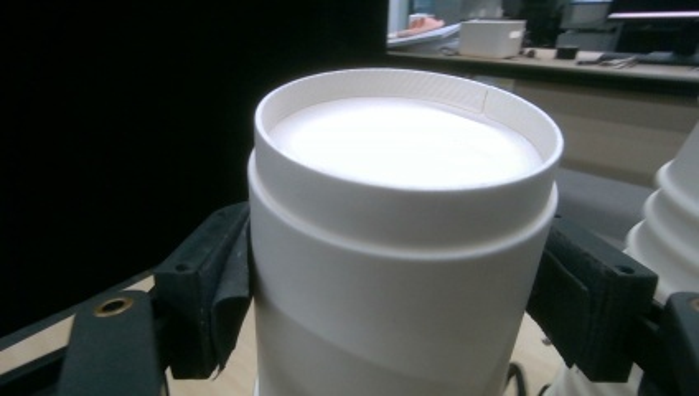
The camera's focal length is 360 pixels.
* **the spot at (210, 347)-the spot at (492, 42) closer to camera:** the spot at (210, 347)
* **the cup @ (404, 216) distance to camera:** 55 mm
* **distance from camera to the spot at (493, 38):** 1306 mm
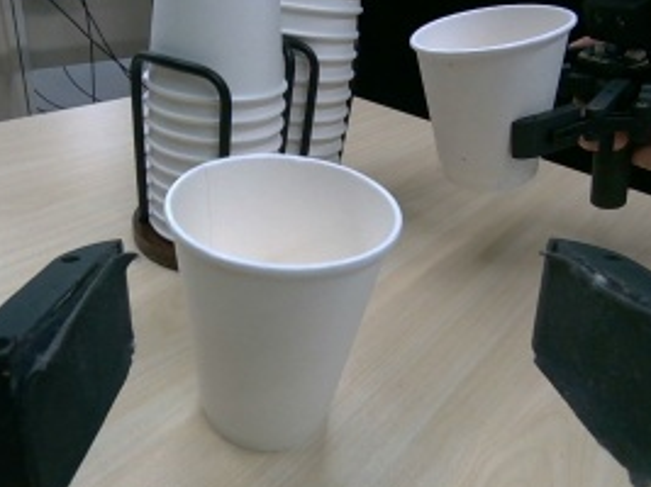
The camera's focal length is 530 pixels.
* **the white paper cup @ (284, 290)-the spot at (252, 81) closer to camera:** the white paper cup @ (284, 290)
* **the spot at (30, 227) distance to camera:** 343 mm
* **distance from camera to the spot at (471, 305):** 335 mm
